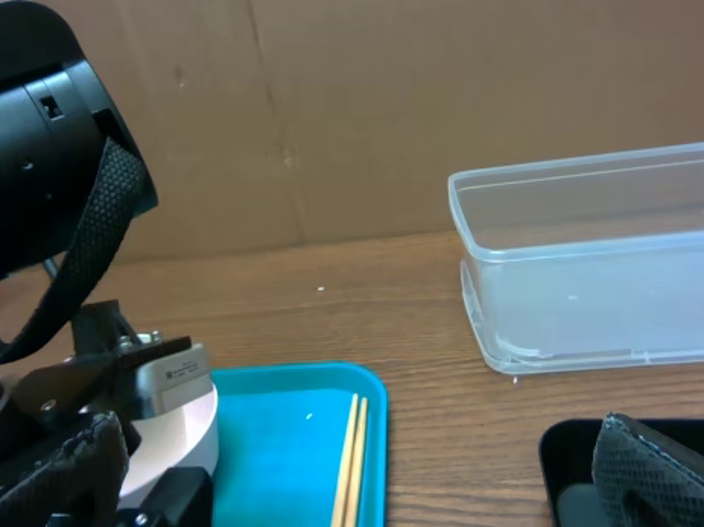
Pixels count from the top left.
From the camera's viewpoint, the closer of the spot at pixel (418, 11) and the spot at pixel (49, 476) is the spot at pixel (49, 476).
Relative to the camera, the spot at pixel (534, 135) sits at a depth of 56 centimetres.
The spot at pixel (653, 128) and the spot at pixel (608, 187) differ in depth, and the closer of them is the spot at pixel (608, 187).
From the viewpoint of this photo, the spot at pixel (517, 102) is 54 centimetres away.
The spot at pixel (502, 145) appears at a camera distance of 57 centimetres.
